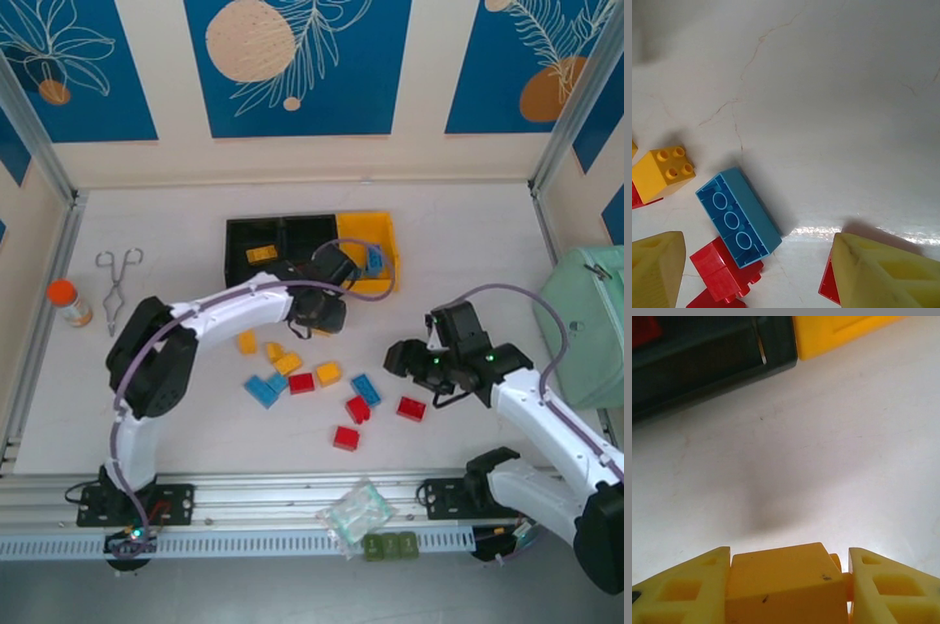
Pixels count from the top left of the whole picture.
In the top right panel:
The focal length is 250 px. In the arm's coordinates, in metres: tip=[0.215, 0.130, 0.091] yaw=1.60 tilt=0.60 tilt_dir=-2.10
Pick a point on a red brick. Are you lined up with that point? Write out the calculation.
Red brick: at (725, 272)
Where the gripper would land if lowered straight down: (821, 189)
Gap right in the picture ≈ -0.056 m
Gap up in the picture ≈ -0.061 m
Picture right, in the arm's axes = (cos(yaw), sin(yaw)) = (cos(1.60), sin(1.60)) = (-0.029, 1.000)
Picture up, in the arm's axes = (-sin(yaw), cos(yaw)) = (-1.000, -0.029)
Move = gap right * picture right + gap up * picture up = -0.056 * (-0.029, 1.000) + (-0.061) * (-1.000, -0.029) = (0.063, -0.054) m
Goal = tip + move = (0.215, 0.130) + (0.063, -0.054) = (0.278, 0.076) m
Length of the move = sqrt(0.063^2 + (-0.054)^2) = 0.083 m
Lined up (within 0.02 m)? 0.083 >= 0.02, so no
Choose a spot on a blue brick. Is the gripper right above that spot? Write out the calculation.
Blue brick: at (738, 218)
Where the gripper would land if lowered straight down: (821, 189)
Gap right in the picture ≈ -0.050 m
Gap up in the picture ≈ -0.024 m
Picture right, in the arm's axes = (cos(yaw), sin(yaw)) = (cos(1.60), sin(1.60)) = (-0.029, 1.000)
Picture up, in the arm's axes = (-sin(yaw), cos(yaw)) = (-1.000, -0.029)
Move = gap right * picture right + gap up * picture up = -0.050 * (-0.029, 1.000) + (-0.024) * (-1.000, -0.029) = (0.025, -0.049) m
Goal = tip + move = (0.215, 0.130) + (0.025, -0.049) = (0.240, 0.081) m
Length of the move = sqrt(0.025^2 + (-0.049)^2) = 0.055 m
Lined up (within 0.02 m)? 0.055 >= 0.02, so no
